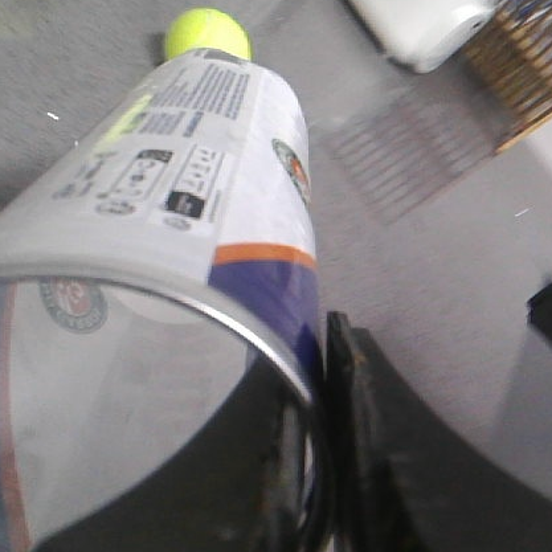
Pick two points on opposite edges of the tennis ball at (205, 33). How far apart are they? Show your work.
Actual span ≈ 6.2 cm
Endpoints: (167, 33), (247, 34)
Apparent span = sqrt((247 - 167)^2 + (34 - 33)^2) = 80 px
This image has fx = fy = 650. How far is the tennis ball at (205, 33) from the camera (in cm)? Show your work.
Distance = focal length * actual span / apparent span = 650 * 6.2 / 80 = 50.4 cm
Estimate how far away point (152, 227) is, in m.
0.108
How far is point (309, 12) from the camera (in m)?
0.791
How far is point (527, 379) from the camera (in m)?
0.671
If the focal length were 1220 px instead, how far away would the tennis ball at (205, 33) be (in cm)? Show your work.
Distance = focal length * actual span / apparent span = 1220 * 6.2 / 80 = 94.5 cm
